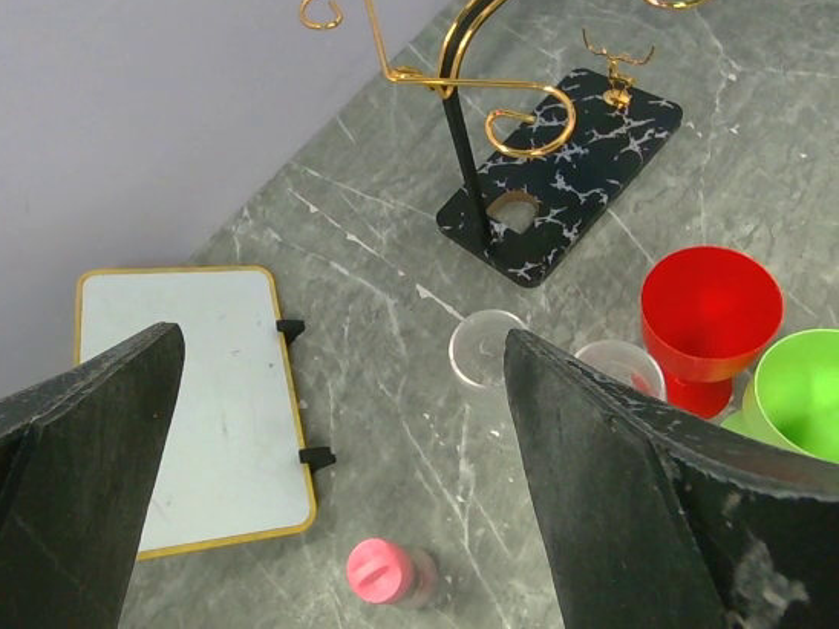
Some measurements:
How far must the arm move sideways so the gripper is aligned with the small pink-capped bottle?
From here, 0.027 m right.
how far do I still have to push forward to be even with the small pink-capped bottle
Close to 0.022 m.
